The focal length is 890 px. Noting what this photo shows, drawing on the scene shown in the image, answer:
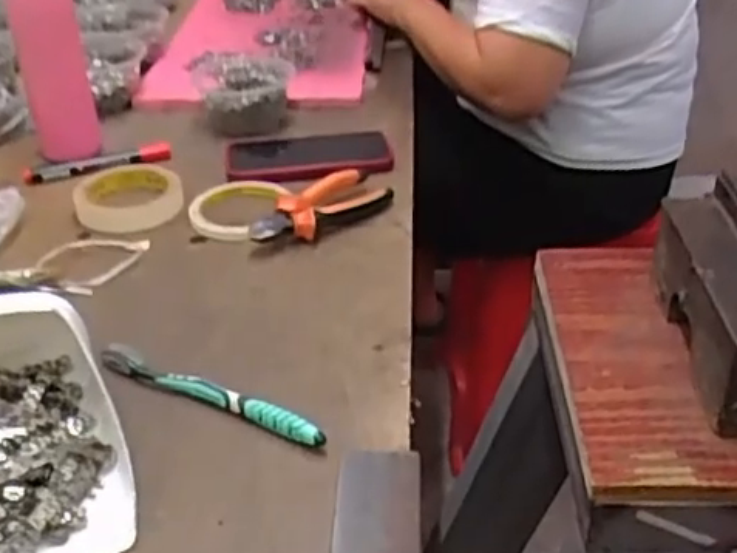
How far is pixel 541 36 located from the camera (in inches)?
41.17

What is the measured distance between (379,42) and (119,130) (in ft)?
1.233

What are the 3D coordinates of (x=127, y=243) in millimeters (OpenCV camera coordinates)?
(-214, -29, 792)

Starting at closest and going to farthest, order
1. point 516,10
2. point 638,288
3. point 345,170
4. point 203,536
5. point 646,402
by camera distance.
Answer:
point 203,536 → point 646,402 → point 638,288 → point 345,170 → point 516,10

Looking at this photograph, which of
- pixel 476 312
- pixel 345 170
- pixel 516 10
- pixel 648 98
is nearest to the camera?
pixel 345 170

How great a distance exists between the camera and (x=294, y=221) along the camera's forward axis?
768 millimetres

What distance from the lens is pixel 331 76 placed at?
3.579 feet

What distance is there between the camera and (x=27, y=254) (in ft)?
2.670

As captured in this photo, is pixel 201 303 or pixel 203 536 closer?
pixel 203 536

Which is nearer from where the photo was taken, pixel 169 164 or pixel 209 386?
pixel 209 386

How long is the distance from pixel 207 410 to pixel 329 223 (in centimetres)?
24.4

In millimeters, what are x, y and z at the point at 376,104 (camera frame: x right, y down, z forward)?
(9, -202, 1043)

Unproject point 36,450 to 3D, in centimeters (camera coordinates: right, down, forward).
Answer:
(-19.5, 10.2, 52.6)

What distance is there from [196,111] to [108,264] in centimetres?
33.9

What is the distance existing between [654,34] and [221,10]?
65.7 cm

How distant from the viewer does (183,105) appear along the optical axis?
1.050 metres

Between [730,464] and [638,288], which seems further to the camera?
[638,288]

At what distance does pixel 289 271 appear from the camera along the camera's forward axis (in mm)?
736

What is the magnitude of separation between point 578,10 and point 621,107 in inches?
6.48

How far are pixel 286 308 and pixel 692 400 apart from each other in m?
0.311

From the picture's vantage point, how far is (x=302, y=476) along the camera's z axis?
54.5 centimetres

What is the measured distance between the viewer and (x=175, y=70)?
1.118 metres

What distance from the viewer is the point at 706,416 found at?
0.621 meters
